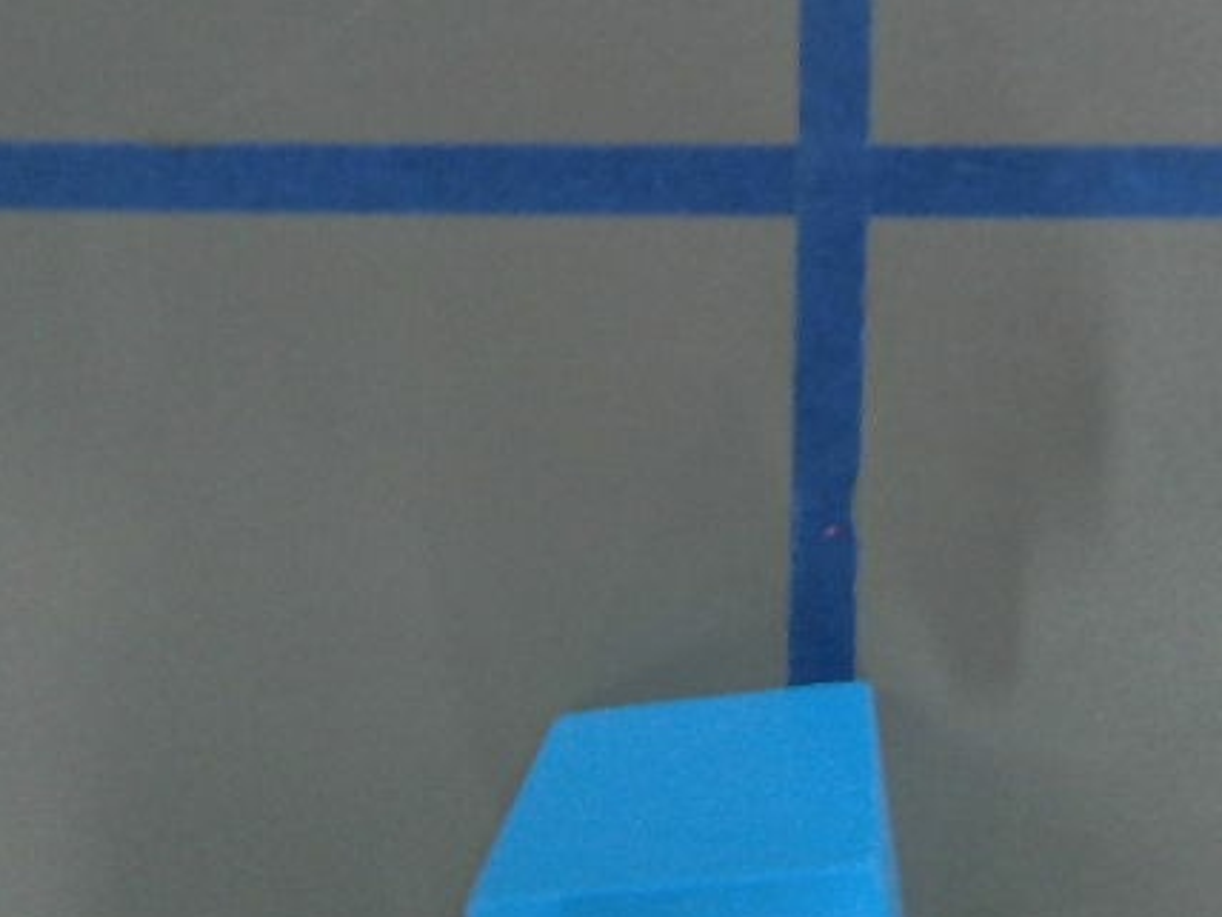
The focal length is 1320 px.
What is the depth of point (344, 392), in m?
0.194
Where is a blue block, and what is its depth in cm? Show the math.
Position in the image: (692, 838)
Edge pixels: (503, 831), (889, 831)
Span in pixels = 889 - 503 = 386 px
True span ≈ 4.7 cm
Distance = focal length · true span / span in pixels = 1320 · 4.7 / 386 = 16.1 cm
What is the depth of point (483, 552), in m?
0.196
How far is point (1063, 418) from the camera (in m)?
0.188
